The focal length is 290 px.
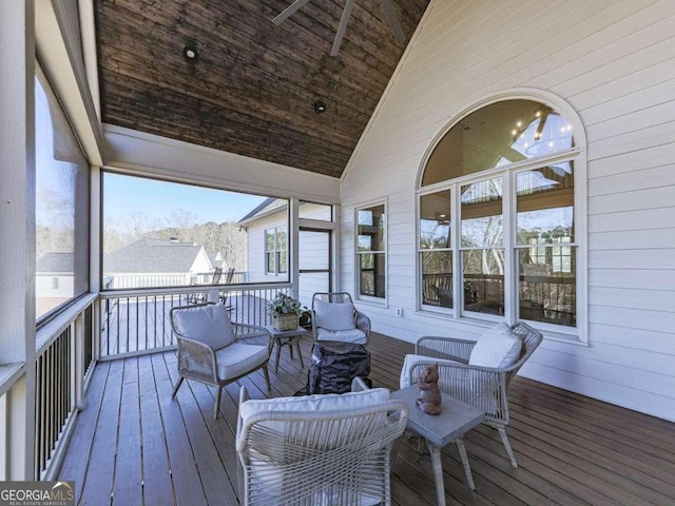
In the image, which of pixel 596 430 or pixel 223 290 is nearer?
pixel 596 430

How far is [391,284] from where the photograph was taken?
209 inches

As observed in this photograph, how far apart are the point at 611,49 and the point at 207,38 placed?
177 inches

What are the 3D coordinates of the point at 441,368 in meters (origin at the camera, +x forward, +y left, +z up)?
(2.15, -0.76, -0.85)

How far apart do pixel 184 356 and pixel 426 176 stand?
13.6 ft

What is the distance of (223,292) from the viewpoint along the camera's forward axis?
529cm

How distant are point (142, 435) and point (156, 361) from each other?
1975 mm

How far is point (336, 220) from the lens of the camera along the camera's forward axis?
21.5 feet

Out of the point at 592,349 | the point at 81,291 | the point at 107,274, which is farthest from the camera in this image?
the point at 107,274

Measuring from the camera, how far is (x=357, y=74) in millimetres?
4988

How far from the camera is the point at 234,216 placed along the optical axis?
5.48 m

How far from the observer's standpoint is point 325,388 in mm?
2457

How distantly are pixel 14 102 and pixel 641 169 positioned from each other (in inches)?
172

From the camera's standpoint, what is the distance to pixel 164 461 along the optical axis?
6.68 ft

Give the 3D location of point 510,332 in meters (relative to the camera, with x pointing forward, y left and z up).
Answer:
(2.35, -1.39, -0.64)

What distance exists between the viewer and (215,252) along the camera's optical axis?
5.23 metres

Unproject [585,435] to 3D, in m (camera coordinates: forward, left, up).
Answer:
(2.33, -1.97, -1.45)

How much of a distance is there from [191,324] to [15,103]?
2277 millimetres

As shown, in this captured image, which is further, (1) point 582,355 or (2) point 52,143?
(1) point 582,355

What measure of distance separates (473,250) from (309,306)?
165 inches

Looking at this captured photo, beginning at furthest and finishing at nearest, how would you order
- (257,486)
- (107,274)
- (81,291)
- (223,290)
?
1. (223,290)
2. (107,274)
3. (81,291)
4. (257,486)

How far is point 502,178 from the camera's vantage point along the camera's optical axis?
12.3 feet
